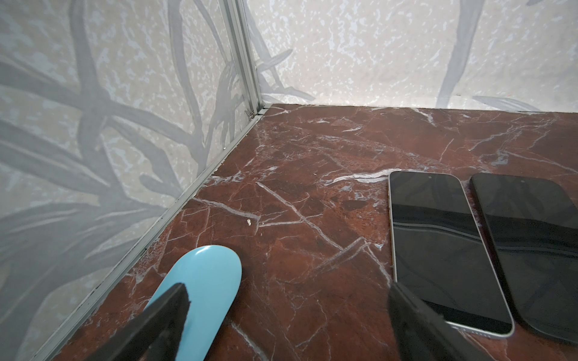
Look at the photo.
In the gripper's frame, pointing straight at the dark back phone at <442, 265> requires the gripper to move down.
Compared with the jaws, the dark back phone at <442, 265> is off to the right.
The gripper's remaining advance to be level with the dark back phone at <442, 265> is 5.7 centimetres.
